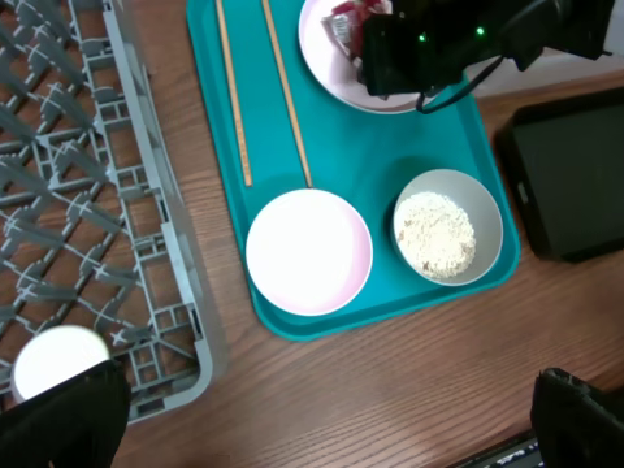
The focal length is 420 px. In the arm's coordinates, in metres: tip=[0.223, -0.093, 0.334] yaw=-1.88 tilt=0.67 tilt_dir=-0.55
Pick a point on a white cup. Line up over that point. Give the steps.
White cup: pixel (59, 367)
Spot straight below the gripper: (266, 331)
Offset right in the image ~ -0.145 m
Offset up in the image ~ -0.021 m
Image right, in the arm's axes = (cos(yaw), sin(yaw)) = (cos(-1.88), sin(-1.88)) = (-0.304, -0.953)
Image up, in the arm's axes = (-sin(yaw), cos(yaw)) = (0.953, -0.304)
Move = offset right * image right + offset up * image up = -0.145 * (-0.304, -0.953) + (-0.021) * (0.953, -0.304) = (0.024, 0.145) m
New position = tip + move = (0.223, -0.093) + (0.024, 0.145) = (0.247, 0.052) m
Distance to move = sqrt(0.024**2 + 0.145**2) = 0.147 m
Already lined up (within 0.02 m)? 0.147 >= 0.02, so no
